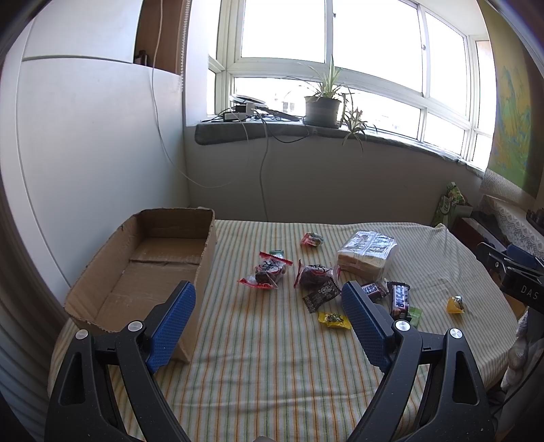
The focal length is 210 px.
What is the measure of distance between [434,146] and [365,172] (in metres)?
1.35

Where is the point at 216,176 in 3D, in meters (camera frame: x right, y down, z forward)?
(-0.192, -0.184, 0.757)

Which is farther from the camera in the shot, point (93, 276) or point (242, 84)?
point (242, 84)

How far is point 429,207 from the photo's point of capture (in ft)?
2.68

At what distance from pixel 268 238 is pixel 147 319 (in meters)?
0.34

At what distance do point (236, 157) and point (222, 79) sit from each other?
877mm

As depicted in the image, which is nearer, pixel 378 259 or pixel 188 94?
pixel 378 259

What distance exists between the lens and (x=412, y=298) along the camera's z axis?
0.26 meters

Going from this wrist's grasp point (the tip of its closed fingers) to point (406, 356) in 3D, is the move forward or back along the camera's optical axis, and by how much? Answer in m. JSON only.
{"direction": "back", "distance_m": 0.082}

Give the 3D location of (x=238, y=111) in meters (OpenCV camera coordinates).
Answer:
(-0.113, -0.449, 0.725)

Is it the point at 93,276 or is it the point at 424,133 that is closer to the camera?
the point at 93,276

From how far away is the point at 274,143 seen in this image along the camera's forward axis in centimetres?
69.2

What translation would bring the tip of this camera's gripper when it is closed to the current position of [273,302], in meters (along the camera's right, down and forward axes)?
(0.008, 0.071, 0.146)

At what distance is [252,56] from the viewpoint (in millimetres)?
1102

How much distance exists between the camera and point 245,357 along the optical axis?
7.82 inches

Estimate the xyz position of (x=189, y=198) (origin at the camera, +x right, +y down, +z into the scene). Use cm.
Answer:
(-31.8, -11.1, 80.5)

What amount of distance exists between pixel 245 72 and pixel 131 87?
110.4cm

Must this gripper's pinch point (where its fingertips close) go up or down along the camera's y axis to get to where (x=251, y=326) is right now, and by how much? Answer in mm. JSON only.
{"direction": "down", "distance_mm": 89}

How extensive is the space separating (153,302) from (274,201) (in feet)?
2.01

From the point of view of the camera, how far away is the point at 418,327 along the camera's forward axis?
21.4 cm

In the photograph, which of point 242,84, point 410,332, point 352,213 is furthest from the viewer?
point 242,84

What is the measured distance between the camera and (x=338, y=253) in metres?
0.33

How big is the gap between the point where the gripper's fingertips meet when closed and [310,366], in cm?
14.2

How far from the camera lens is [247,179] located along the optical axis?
75.7 centimetres

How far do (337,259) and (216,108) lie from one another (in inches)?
51.69

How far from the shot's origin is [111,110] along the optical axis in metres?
0.28

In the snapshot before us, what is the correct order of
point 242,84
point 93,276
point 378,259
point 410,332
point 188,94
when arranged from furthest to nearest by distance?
point 242,84, point 188,94, point 378,259, point 93,276, point 410,332
